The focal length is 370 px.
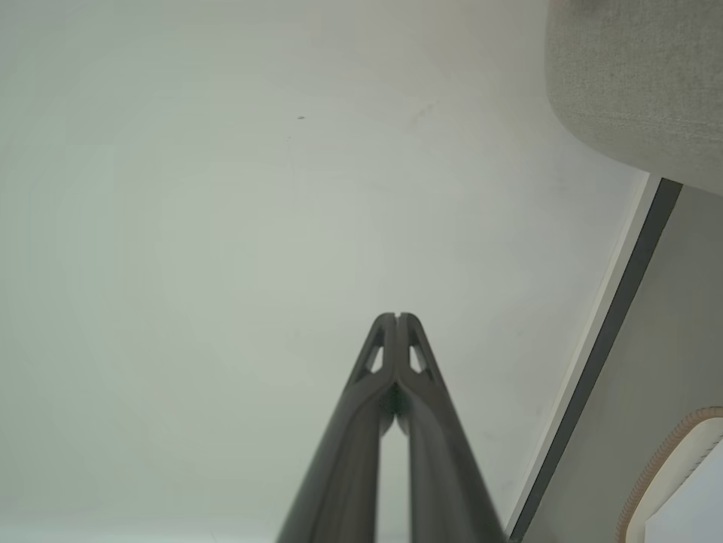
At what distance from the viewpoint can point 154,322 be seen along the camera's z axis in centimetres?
66.7

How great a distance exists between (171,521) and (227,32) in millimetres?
1052

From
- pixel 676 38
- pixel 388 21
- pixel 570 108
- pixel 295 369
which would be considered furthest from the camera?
pixel 295 369

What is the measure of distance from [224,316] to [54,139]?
33.9 cm

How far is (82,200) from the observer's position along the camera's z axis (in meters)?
0.59

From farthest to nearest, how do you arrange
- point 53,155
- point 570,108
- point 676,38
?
point 53,155 → point 570,108 → point 676,38

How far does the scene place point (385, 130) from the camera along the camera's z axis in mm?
526

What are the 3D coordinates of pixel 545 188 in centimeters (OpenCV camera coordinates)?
(27.9, -12.7, 54.2)

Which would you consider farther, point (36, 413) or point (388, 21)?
point (36, 413)

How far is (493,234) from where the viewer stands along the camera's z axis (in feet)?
1.89

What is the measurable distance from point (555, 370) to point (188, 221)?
0.70 m

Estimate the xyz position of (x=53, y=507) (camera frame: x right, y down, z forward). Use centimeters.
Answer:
(-74.5, 56.5, 87.6)

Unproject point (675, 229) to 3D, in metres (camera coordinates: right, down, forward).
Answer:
(0.513, -0.072, 0.548)

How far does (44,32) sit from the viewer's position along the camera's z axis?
0.50 meters

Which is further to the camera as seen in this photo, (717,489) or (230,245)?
(230,245)

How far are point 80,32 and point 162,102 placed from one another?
0.12 m

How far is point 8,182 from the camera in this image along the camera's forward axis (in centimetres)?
57.5

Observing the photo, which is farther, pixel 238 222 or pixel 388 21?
pixel 238 222

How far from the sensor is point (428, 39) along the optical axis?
480 millimetres

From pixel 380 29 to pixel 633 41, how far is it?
1.120 ft

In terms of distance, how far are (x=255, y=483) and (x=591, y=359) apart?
783 millimetres

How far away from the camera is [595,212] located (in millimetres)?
552

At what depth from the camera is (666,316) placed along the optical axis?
0.55 metres
